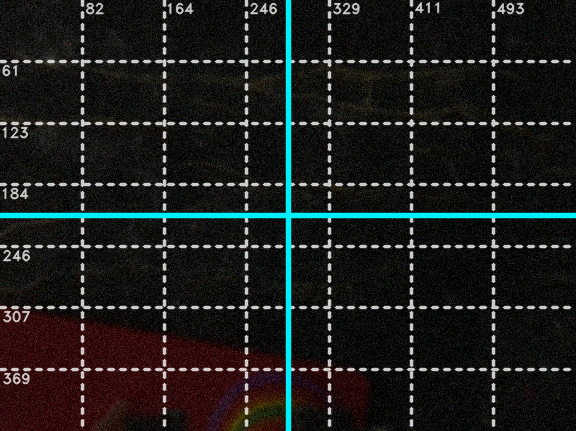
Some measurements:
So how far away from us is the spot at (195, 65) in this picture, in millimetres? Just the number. 407
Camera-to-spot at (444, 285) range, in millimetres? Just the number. 407
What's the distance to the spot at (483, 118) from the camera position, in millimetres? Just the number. 406
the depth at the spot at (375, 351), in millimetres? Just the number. 407
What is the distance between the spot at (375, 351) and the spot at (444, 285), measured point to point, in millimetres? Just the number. 37
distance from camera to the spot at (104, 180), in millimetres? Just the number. 407
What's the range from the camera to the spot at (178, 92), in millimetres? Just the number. 407
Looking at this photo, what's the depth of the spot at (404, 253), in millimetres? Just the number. 407
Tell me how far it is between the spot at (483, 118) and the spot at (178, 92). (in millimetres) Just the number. 120
